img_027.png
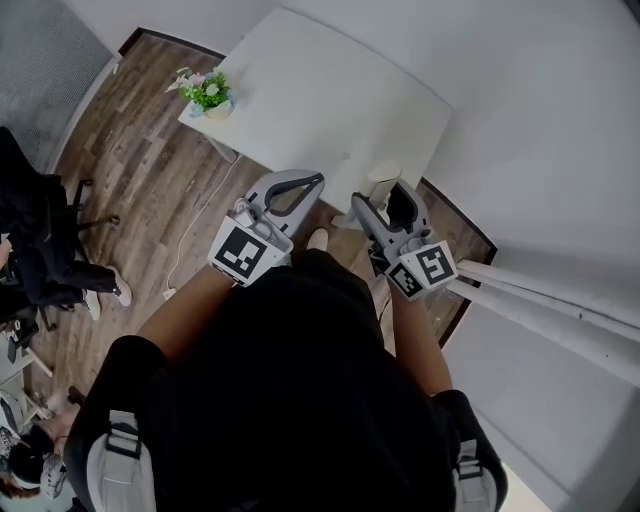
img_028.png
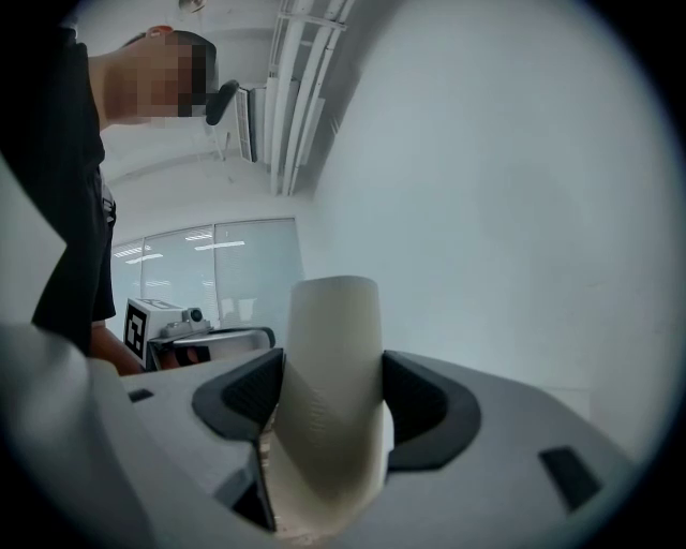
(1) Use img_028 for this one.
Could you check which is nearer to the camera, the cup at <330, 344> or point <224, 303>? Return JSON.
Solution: {"answer": "cup at <330, 344>"}
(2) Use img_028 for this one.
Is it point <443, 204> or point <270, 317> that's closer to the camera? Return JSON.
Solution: {"answer": "point <443, 204>"}
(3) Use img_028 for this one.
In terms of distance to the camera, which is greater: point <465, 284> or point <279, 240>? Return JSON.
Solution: {"answer": "point <279, 240>"}
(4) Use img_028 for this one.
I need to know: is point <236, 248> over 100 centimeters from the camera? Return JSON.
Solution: {"answer": true}
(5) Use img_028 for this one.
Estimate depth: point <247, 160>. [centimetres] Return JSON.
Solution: {"answer_cm": 158}
